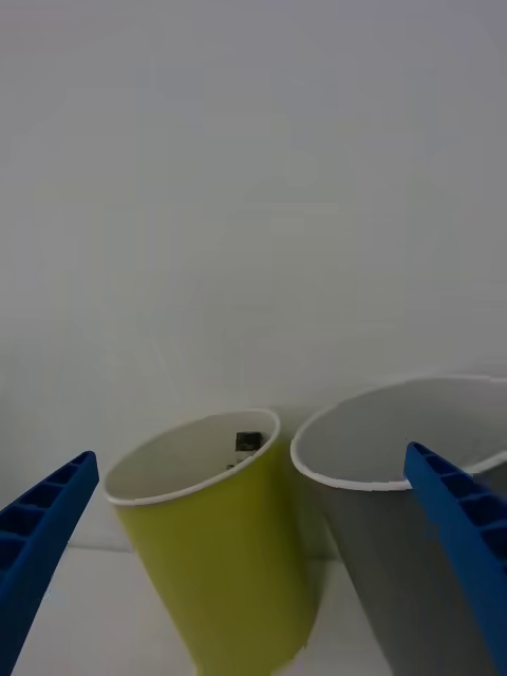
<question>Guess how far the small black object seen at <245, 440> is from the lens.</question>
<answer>The small black object seen at <245, 440> sits about 46.3 cm away.</answer>
